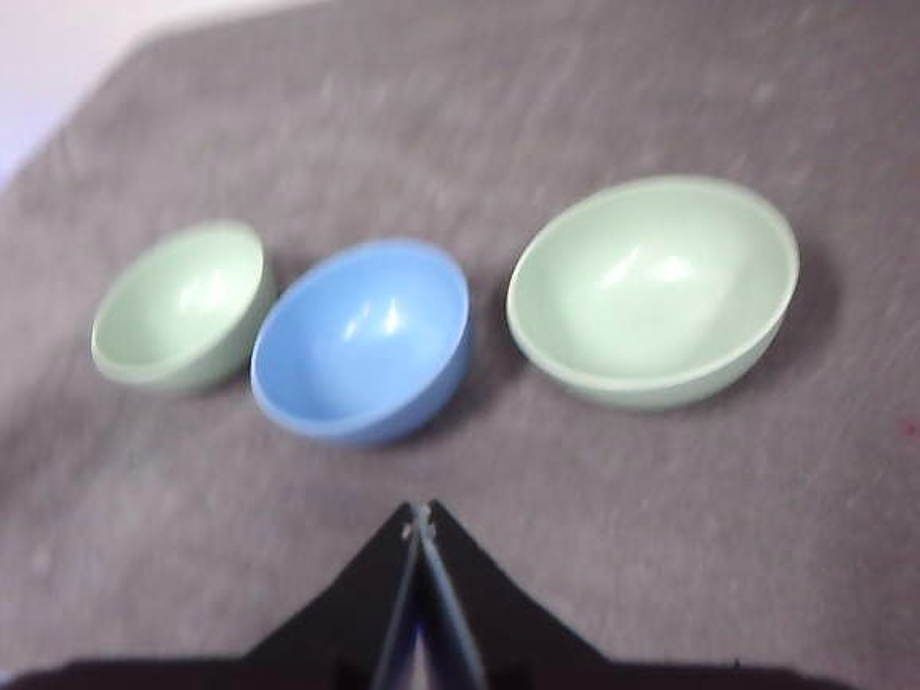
Input: In which direction and by how much should the end effector translate sideways to align with the blue bowl near <360, 338> in inches?
Output: left 1.5 inches
Input: how far do I still have to push forward to be even with the blue bowl near <360, 338>
Use inches.
Output: 13.5 inches
